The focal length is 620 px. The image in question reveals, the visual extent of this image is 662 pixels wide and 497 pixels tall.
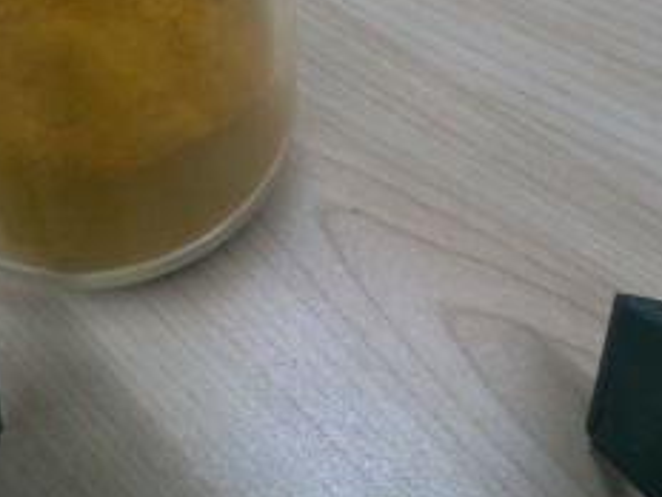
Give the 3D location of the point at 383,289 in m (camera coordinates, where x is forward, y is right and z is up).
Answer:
(0.125, 0.010, -0.008)

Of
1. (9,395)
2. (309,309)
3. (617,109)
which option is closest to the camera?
(9,395)

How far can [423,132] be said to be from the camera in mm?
141

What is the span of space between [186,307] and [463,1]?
10.4 centimetres

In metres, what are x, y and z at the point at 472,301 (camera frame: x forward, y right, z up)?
(0.127, 0.027, -0.011)

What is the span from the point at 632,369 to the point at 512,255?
48 mm

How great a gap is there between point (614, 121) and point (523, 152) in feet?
0.07

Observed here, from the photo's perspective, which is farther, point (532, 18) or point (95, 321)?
point (532, 18)

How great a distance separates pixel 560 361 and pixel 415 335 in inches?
1.09

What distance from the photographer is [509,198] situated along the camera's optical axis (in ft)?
0.45

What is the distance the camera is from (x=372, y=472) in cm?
10.9

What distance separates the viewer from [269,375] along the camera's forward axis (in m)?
0.12

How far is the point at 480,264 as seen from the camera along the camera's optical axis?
130mm

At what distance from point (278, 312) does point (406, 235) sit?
0.03 meters

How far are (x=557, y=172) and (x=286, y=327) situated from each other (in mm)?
68

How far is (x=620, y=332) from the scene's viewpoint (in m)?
0.09

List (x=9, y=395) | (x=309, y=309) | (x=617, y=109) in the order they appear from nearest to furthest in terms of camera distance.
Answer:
(x=9, y=395) < (x=309, y=309) < (x=617, y=109)

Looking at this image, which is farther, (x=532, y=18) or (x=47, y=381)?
(x=532, y=18)

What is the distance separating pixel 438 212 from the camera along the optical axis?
13.3 cm

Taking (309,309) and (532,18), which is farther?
(532,18)

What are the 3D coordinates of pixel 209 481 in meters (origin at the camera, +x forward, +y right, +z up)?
(0.106, -0.021, -0.041)

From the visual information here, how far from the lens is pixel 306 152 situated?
5.59 inches

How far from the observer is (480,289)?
0.13 meters
